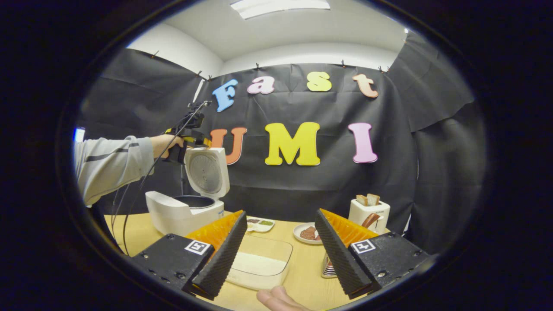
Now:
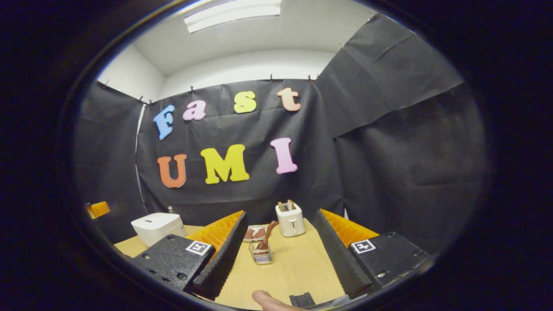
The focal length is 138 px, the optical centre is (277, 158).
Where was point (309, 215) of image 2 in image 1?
hidden
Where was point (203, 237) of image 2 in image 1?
on the gripper
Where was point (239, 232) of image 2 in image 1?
on the gripper
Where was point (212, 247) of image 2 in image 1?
on the gripper
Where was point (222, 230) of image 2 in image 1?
on the gripper
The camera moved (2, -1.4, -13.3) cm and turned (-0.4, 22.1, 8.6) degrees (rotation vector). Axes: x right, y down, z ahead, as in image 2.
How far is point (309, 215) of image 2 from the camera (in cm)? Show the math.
Same point in image 1: hidden, so can't triangulate
Depth by eye ≈ 84.2 cm
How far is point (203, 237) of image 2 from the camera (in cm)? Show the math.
Same point in image 1: it moves with the camera, so can't triangulate
Depth by eye ≈ 8.1 cm
